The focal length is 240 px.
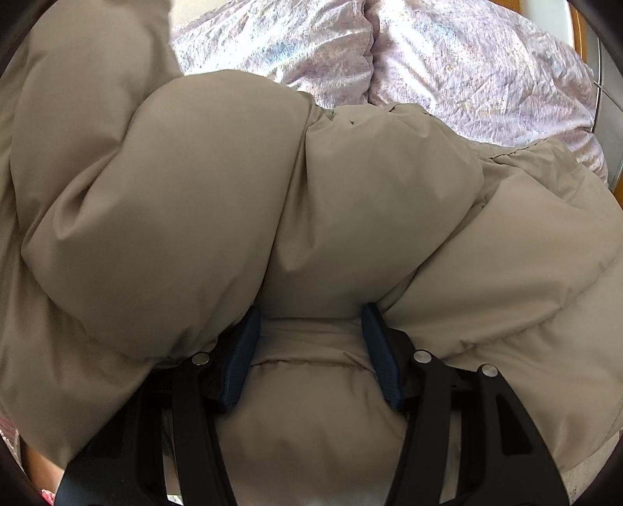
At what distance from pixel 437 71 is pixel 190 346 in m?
0.420

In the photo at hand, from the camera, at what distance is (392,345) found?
81 mm

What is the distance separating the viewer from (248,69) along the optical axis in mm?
307

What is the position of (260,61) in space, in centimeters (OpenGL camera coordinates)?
(-8.4, 31.2, -29.7)

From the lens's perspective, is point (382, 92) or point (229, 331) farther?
point (382, 92)

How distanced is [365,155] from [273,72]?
0.321 m

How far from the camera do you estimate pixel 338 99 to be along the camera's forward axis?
29.7cm

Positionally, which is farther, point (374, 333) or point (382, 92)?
point (382, 92)

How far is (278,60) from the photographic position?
291mm

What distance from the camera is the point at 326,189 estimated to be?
0.278 ft

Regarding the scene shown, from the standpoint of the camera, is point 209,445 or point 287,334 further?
point 287,334

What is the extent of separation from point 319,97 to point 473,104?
0.782 feet

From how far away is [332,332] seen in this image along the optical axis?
0.347 ft

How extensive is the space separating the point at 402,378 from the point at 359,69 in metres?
0.392

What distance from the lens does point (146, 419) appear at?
4.6cm

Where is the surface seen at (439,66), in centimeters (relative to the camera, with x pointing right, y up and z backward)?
(19.1, 27.8, -24.0)

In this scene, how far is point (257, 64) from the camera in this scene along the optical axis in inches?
11.83
